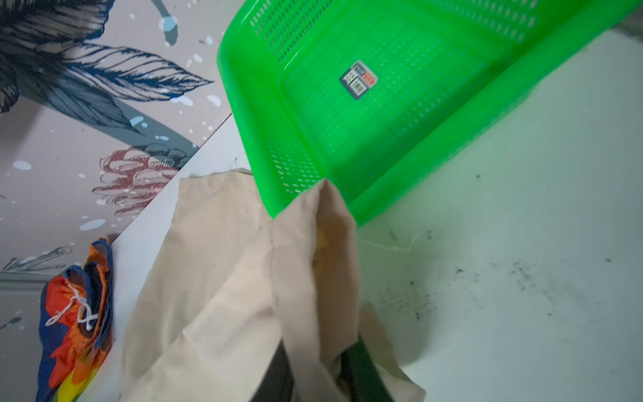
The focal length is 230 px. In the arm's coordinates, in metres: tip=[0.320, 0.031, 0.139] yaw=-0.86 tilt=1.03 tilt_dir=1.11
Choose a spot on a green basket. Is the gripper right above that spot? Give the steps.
Green basket: pixel (456, 57)
Where the gripper would land: (397, 318)
Error right in the picture: about 0.096 m
Error up in the picture: about 0.223 m
Picture right, in the arm's axes = (cos(yaw), sin(yaw)) = (cos(-0.86), sin(-0.86)) = (0.652, -0.758)
Picture up, in the arm's axes = (-sin(yaw), cos(yaw)) = (0.758, 0.652)
Move = error right * picture right + error up * picture up = 0.096 * (0.652, -0.758) + 0.223 * (0.758, 0.652) = (0.232, 0.073) m
New position = tip + move = (0.320, 0.031) + (0.232, 0.073) = (0.552, 0.104) m
Length of the move = sqrt(0.232^2 + 0.073^2) = 0.243 m
Lined up (within 0.02 m)? 0.243 >= 0.02, so no
